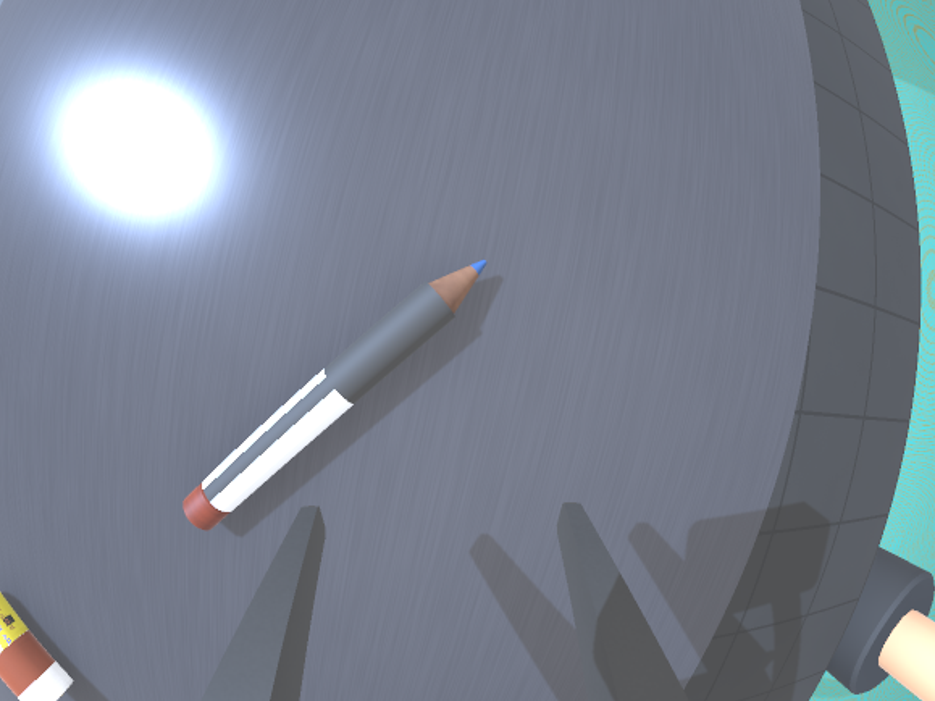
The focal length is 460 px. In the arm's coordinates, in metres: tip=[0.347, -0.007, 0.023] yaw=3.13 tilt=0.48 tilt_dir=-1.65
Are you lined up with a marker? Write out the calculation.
Marker: at (330, 394)
Going straight down, the gripper lands at: (434, 456)
Error right in the image ≈ -0.029 m
Error up in the image ≈ 0.022 m
Image right, in the arm's axes = (cos(yaw), sin(yaw)) = (cos(3.13), sin(3.13)) = (-1.000, 0.012)
Image up, in the arm's axes = (-sin(yaw), cos(yaw)) = (-0.012, -1.000)
Move = error right · image right + error up · image up = -0.029 · (-1.000, 0.012) + 0.022 · (-0.012, -1.000) = (0.029, -0.022) m
New position = tip + move = (0.347, -0.007) + (0.029, -0.022) = (0.376, -0.029) m
Length of the move = √(0.029² + (-0.022)²) = 0.036 m
Lined up (within 0.02 m)? 0.036 ≥ 0.02, so no
